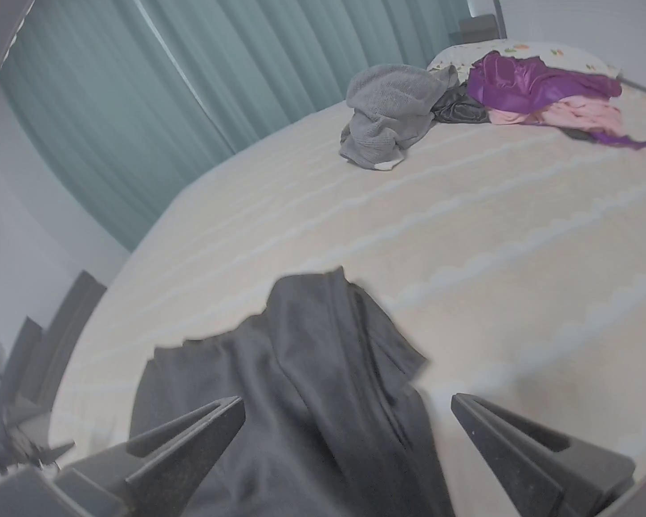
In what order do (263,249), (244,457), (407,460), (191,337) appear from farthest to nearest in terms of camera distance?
(263,249) > (191,337) > (244,457) > (407,460)

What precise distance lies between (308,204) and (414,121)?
0.732ft

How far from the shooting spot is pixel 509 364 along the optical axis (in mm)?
97

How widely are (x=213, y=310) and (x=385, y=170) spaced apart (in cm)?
28.7

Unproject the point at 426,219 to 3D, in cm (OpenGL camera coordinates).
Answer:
(9.7, 3.9, -20.5)

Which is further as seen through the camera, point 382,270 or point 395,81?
point 395,81

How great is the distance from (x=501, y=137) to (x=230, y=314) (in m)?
0.423

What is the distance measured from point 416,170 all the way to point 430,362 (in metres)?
0.240

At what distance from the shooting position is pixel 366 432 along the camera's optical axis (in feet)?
0.321

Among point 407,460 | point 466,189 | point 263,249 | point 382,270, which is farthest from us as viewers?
point 263,249

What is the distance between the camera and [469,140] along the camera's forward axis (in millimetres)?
280

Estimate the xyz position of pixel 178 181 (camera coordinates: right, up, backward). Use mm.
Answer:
(-1096, 603, -1589)

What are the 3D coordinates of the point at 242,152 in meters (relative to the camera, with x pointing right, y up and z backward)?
(-0.416, 0.551, -1.131)

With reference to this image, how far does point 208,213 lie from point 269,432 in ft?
1.870

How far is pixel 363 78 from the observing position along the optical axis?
34.5 cm

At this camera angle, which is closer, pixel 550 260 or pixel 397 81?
pixel 550 260

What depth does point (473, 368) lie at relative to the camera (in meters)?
0.106

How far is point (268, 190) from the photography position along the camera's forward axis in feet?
1.496

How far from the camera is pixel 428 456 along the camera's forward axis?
8.0 cm

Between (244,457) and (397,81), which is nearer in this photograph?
(244,457)

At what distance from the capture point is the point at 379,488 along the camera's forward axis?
7.7 cm

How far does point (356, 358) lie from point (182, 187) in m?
1.968

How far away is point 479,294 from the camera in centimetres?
13.4
